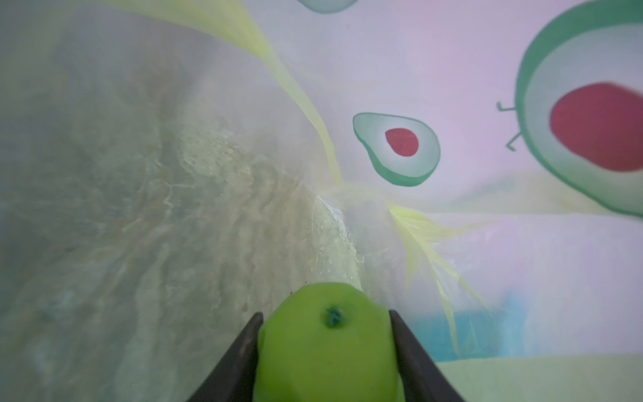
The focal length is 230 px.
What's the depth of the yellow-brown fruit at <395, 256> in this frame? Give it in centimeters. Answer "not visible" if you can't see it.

not visible

The green fruit at <327, 344> or the spot at pixel <187, 62>, farther from camera? Answer "not visible" if you can't see it.

The spot at pixel <187, 62>

Can you tell me which is farther away, the spot at pixel <188, 90> or the spot at pixel <123, 285>?

The spot at pixel <188, 90>

How much distance separates the camera from the spot at pixel <190, 143>? Give it in centimeters.

About 14.9 cm

